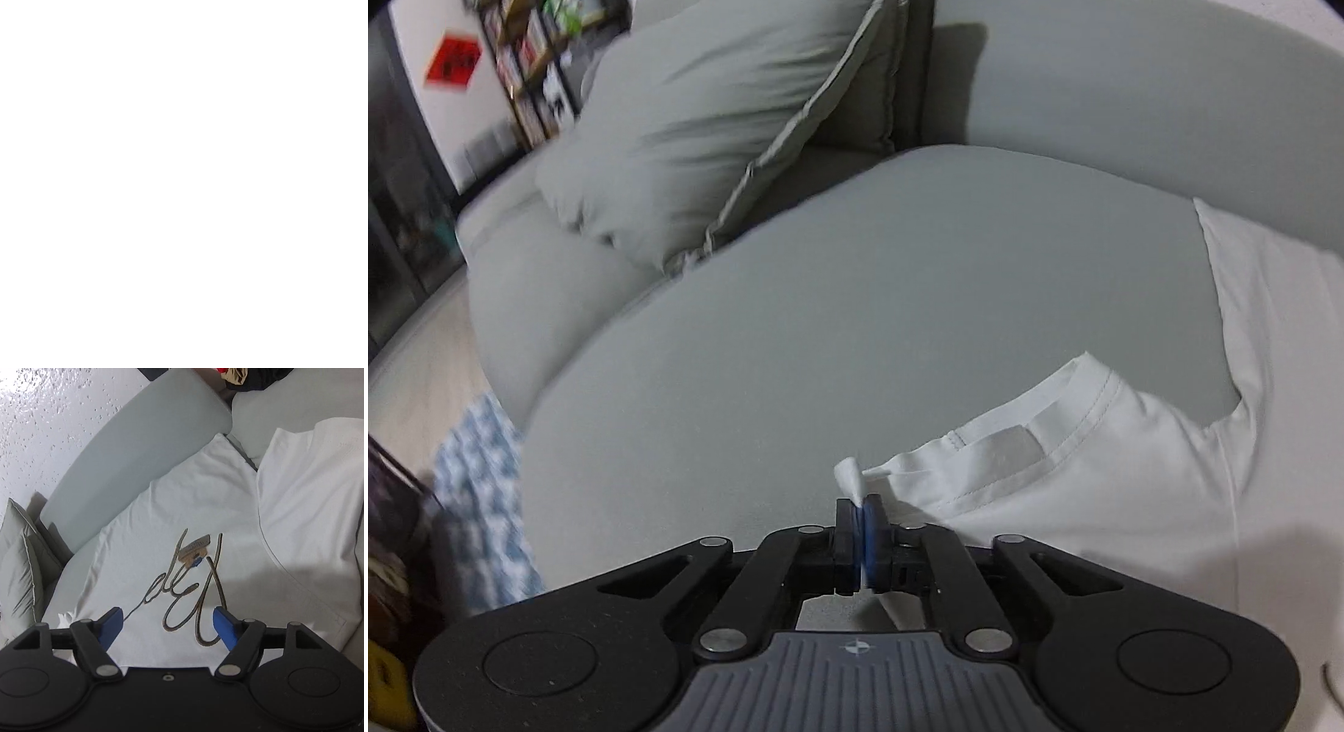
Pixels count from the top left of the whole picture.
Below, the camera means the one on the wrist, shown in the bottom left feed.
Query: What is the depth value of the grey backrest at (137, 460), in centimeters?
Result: That's 52.3 centimeters.
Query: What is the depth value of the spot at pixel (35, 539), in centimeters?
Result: That's 73.1 centimeters.
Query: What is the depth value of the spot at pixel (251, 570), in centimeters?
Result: That's 16.9 centimeters.
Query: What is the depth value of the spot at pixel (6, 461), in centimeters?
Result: That's 63.4 centimeters.
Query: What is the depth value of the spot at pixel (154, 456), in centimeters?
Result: That's 50.6 centimeters.
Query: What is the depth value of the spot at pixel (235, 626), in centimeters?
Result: That's 9.4 centimeters.
